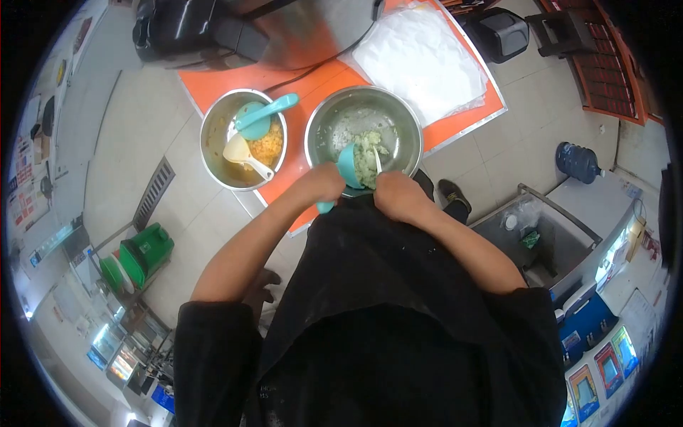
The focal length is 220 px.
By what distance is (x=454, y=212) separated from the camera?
119.1 cm

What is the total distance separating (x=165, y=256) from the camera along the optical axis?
5.619 feet

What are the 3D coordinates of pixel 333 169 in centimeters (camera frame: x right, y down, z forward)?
(-1.3, -8.3, 35.4)

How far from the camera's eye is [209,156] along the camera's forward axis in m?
0.47

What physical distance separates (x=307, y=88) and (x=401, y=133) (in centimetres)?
23.9

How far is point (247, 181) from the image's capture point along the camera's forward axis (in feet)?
1.66

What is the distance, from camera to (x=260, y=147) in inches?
19.08

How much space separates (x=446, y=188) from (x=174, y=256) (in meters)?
2.50

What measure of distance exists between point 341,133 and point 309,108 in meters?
0.10

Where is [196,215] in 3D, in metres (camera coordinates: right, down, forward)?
(-1.198, -0.035, 1.513)

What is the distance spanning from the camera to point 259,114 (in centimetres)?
40.2

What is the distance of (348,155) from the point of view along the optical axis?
41.4cm

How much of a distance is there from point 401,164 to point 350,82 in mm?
217

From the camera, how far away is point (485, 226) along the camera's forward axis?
1.28 meters

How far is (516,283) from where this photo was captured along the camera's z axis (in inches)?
9.45

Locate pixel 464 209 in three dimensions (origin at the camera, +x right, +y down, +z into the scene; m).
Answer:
(0.763, -0.060, 1.205)
